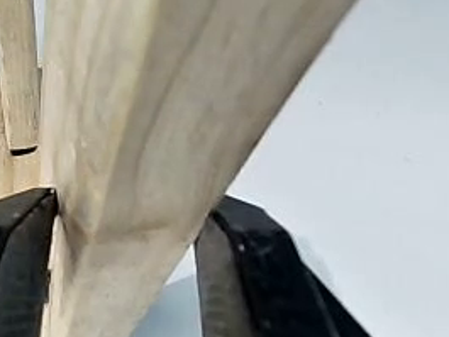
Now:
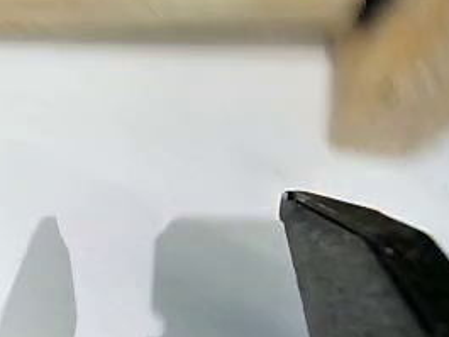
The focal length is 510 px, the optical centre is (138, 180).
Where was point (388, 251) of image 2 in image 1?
on the gripper
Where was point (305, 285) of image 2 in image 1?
on the gripper
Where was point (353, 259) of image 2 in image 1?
on the gripper
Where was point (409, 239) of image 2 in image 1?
on the gripper
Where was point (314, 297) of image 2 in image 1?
on the gripper
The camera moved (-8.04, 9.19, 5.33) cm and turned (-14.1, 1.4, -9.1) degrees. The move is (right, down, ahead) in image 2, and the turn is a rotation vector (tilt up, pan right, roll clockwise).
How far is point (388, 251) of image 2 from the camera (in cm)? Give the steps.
Match in image 1: it moves with the camera, so can't triangulate
Depth ≈ 6.7 cm
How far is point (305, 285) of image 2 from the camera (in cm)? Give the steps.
Match in image 1: it moves with the camera, so can't triangulate
Depth ≈ 9.1 cm
